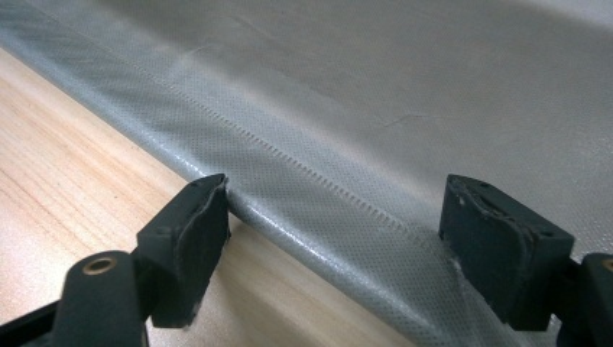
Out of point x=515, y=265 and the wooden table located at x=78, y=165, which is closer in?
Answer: point x=515, y=265
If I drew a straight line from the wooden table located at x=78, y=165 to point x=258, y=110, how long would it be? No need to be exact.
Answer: roughly 8 cm
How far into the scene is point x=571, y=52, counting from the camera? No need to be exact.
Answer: roughly 15 cm
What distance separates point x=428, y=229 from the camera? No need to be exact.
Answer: roughly 9 cm
